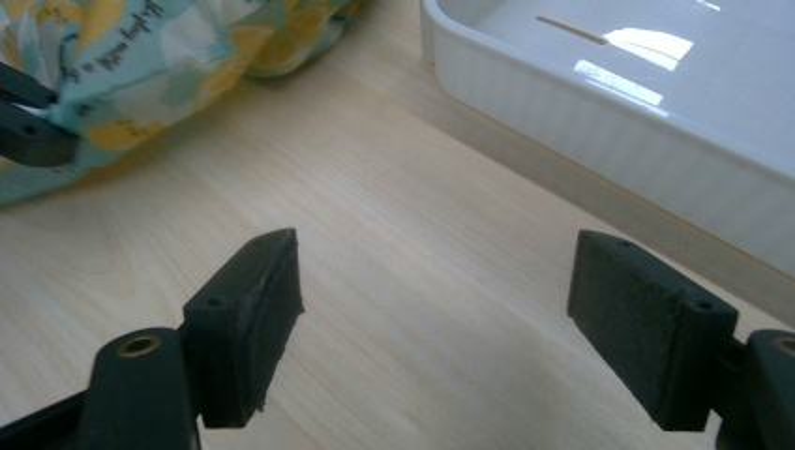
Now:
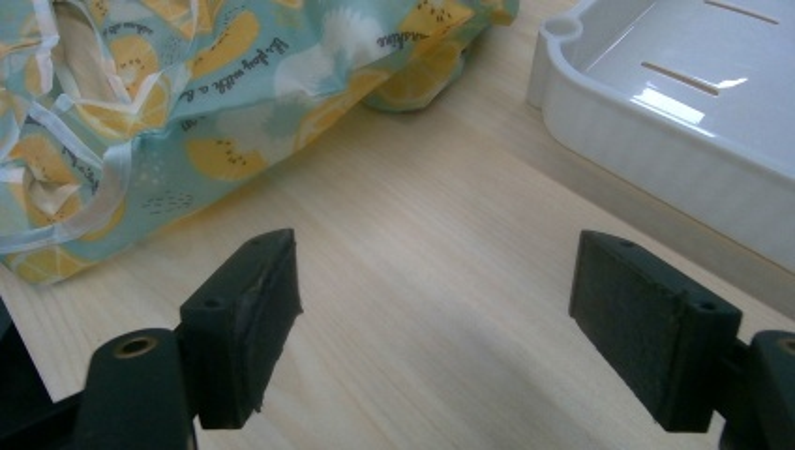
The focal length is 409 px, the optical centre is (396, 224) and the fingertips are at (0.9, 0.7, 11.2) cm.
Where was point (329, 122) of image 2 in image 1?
[227, 84]
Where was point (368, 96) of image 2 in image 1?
[259, 53]
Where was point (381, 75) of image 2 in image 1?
[261, 30]
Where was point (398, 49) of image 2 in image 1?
[266, 3]
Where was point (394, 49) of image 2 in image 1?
[262, 3]
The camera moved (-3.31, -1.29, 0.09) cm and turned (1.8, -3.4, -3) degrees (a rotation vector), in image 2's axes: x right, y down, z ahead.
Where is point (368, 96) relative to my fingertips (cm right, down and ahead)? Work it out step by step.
Same point in image 1: (259, 53)
Lens distortion: small
Without the rotation = (259, 53) rotated by (-1.8, 3.4, 3) degrees = (295, 65)
Parallax in x = 295 - 368 = -73 px
Pixels from centre = 295 - 396 = -101 px
Depth = (focal length * move right - pixels from centre * move ahead) / parallax = (409 * (-3.31) - (-101) * 0.09) / (-73) = (-1353.79 - (-9.09)) / (-73) = -1344.7 / (-73) = 18.4 cm
Right of the camera = (x - centre x) * depth / focal length = (368 - 396) * 18.4 / 409 = -1.3 cm
Down from the camera = (y - centre y) * depth / focal length = (96 - 224) * 18.4 / 409 = -5.8 cm
From the fingertips = (right, down, depth) - fingertips = (-1.3, -5.8, 18.4) - (0.9, 0.7, 11.2) = (-2.2, -6.5, 7.2) cm
Would the fingertips close on that exact spot? no
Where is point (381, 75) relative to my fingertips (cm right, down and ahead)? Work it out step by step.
Same point in image 1: (261, 30)
Lens distortion: small
Without the rotation = (261, 30) rotated by (-1.8, 3.4, 3) degrees = (299, 43)
Parallax in x = 299 - 381 = -82 px
Pixels from centre = 299 - 396 = -97 px
Depth = (focal length * move right - pixels from centre * move ahead) / parallax = (409 * (-3.31) - (-97) * 0.09) / (-82) = (-1353.79 - (-8.73)) / (-82) = -1345.06 / (-82) = 16.4 cm
Right of the camera = (x - centre x) * depth / focal length = (381 - 396) * 16.4 / 409 = -0.6 cm
Down from the camera = (y - centre y) * depth / focal length = (75 - 224) * 16.4 / 409 = -6.0 cm
From the fingertips = (right, down, depth) - fingertips = (-0.6, -6.0, 16.4) - (0.9, 0.7, 11.2) = (-1.5, -6.7, 5.2) cm
Would the fingertips close on that exact spot? no
